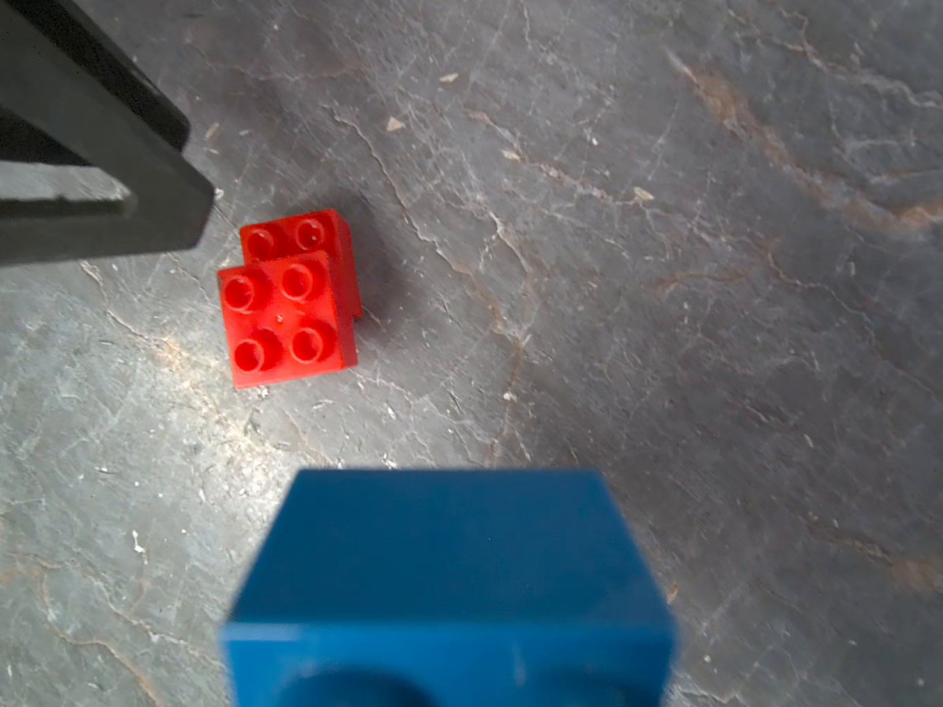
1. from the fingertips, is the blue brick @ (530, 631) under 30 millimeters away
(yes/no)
No
